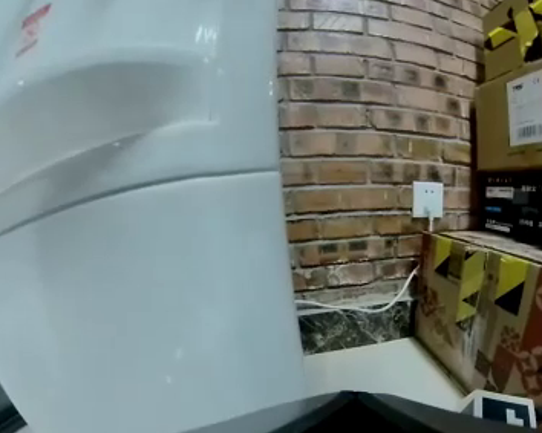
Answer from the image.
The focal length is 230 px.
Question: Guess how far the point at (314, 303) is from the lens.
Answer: 0.52 m.

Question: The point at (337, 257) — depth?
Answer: 0.51 m.

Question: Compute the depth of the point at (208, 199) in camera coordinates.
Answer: 0.11 m.

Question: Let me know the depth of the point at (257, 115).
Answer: 0.11 m.

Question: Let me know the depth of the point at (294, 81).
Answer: 0.50 m.

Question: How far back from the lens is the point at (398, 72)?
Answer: 0.47 m.

